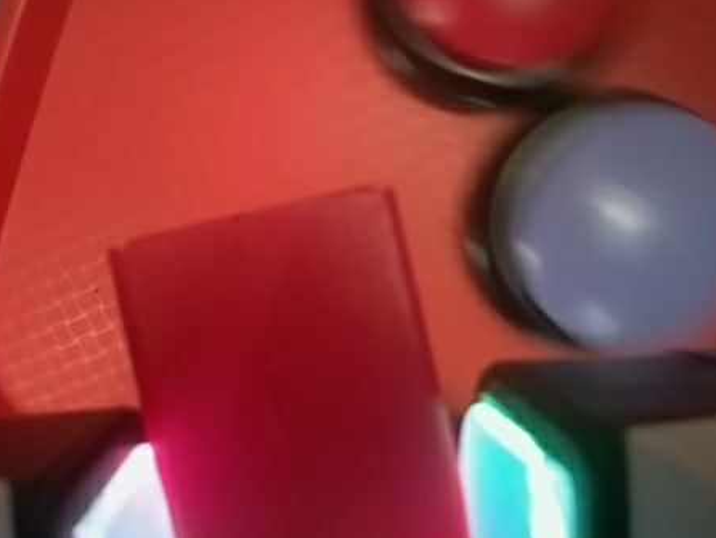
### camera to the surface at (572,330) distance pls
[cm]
Looks like 15.6 cm.

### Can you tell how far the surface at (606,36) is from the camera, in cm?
14.6 cm, roughly.

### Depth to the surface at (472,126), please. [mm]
The surface at (472,126) sits about 174 mm away.

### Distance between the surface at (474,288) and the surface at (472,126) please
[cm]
They're about 5.4 cm apart.

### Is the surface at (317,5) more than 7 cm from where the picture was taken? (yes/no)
Yes

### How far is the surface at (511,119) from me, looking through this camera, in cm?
Around 17.3 cm.

